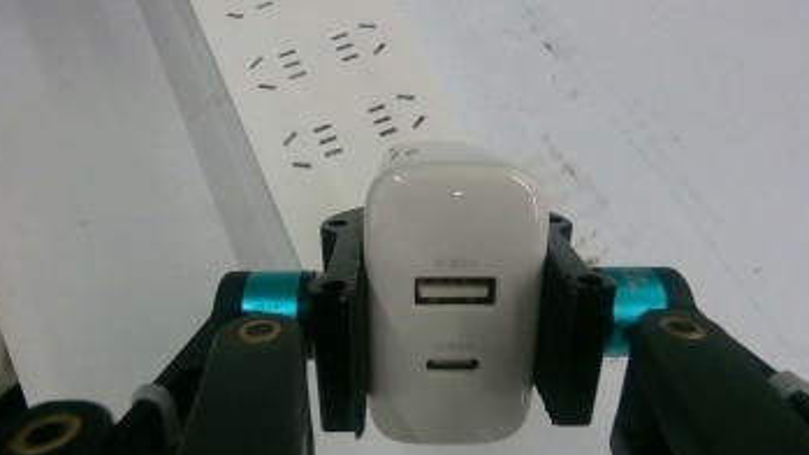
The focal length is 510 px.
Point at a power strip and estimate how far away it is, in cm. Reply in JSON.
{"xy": [330, 84], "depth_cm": 22.1}
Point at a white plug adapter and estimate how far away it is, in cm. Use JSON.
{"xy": [457, 205], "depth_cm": 9.0}
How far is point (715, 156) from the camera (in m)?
0.257
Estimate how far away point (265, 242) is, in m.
0.230
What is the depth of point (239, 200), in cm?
23.5
